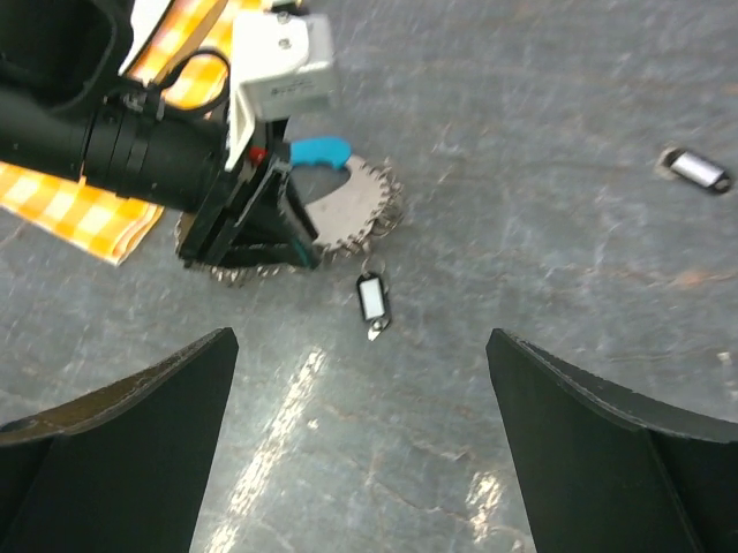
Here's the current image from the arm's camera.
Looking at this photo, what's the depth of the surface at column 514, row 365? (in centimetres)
approximately 12.7 centimetres

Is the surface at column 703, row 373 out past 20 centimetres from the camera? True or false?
true

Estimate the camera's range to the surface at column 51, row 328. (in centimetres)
approximately 40.0 centimetres

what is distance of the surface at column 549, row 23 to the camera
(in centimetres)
approximately 40.5 centimetres

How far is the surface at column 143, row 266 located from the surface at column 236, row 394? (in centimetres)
approximately 15.1 centimetres

